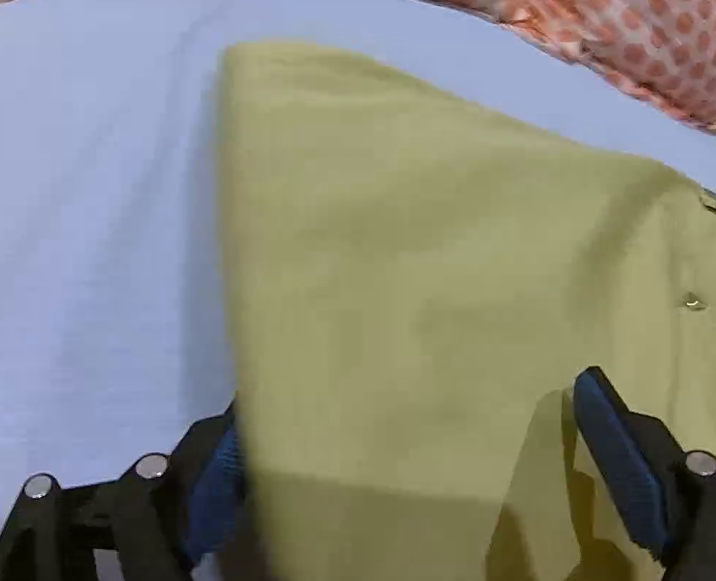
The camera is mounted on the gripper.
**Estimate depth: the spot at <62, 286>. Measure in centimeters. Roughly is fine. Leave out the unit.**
12

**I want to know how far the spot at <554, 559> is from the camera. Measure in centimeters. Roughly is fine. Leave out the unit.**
10

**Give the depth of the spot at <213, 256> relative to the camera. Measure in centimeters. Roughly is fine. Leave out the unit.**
14

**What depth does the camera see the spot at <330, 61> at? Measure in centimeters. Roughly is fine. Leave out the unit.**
18

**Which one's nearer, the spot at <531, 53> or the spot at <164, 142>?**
spot at <164, 142>

